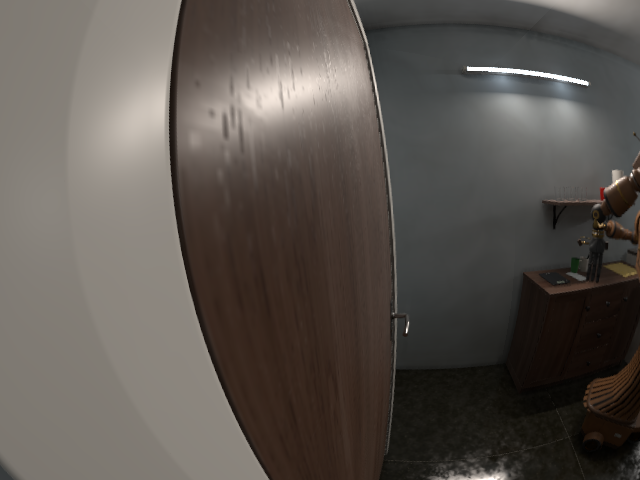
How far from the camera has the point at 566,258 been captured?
1.202 metres

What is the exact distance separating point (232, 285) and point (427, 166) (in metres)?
1.651

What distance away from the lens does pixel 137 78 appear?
0.029m

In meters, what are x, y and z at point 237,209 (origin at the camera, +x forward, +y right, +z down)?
(0.080, -0.028, -0.010)

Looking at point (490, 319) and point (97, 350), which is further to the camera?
point (490, 319)

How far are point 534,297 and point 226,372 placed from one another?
72.48 inches

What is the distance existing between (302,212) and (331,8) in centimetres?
34.8

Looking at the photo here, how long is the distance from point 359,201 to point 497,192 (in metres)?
1.563

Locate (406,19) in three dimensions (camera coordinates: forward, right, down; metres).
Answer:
(1.193, 0.615, -1.567)

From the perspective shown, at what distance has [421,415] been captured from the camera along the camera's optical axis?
1267 millimetres

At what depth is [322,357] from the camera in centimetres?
14.9

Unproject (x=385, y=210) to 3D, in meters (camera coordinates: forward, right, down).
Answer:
(0.707, 0.192, -0.086)

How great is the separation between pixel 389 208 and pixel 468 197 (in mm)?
989

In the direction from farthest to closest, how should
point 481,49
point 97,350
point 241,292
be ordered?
point 481,49
point 241,292
point 97,350

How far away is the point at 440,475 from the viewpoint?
0.778 meters

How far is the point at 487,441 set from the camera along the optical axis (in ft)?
2.891

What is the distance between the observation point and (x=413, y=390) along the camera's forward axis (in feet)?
5.004

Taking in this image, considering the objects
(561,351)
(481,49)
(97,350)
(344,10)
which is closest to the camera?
(97,350)

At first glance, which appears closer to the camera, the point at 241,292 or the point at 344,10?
the point at 241,292

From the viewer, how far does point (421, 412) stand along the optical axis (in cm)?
129.3

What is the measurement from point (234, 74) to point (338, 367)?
203 millimetres

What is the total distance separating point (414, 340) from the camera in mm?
1720
